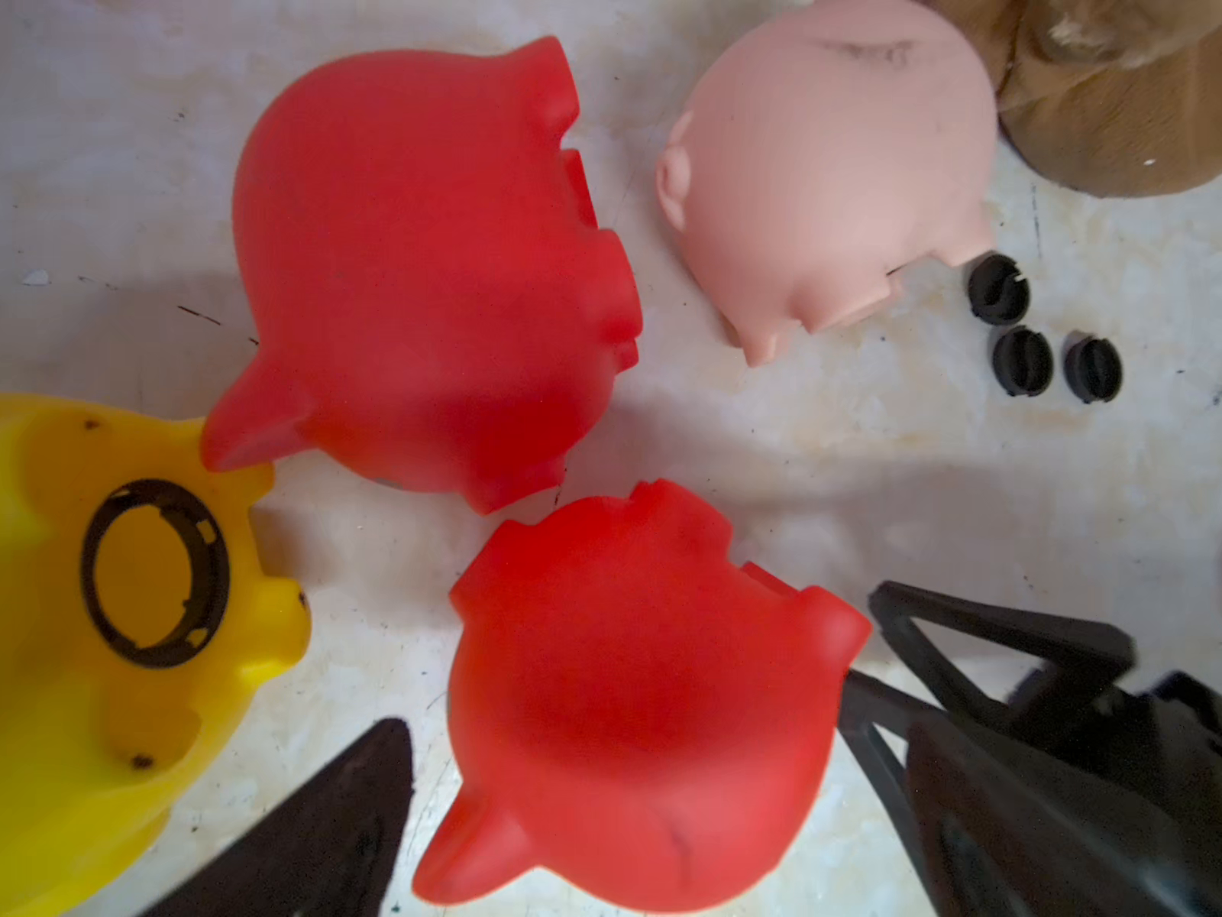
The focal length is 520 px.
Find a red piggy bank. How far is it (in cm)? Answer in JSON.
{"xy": [441, 288], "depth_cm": 11.5}
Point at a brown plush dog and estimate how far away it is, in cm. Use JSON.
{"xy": [1149, 93], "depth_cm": 22.0}
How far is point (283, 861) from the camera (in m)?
0.06
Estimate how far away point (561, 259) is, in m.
0.12
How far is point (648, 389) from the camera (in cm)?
22.8
